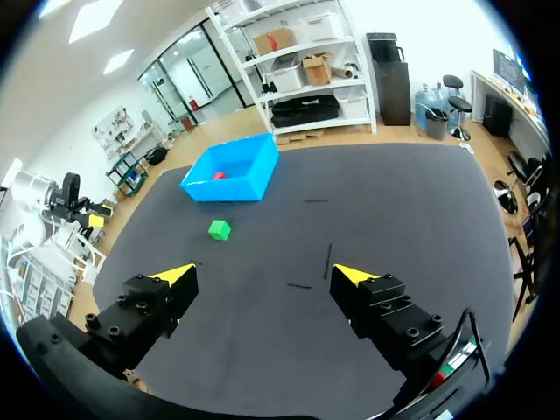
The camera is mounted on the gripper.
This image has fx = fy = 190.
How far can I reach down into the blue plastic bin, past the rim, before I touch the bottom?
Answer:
roughly 7.2 cm
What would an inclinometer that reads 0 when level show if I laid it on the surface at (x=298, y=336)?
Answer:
roughly 0 degrees
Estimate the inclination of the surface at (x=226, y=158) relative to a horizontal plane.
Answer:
roughly 83 degrees
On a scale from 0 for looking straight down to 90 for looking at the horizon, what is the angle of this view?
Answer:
roughly 44 degrees
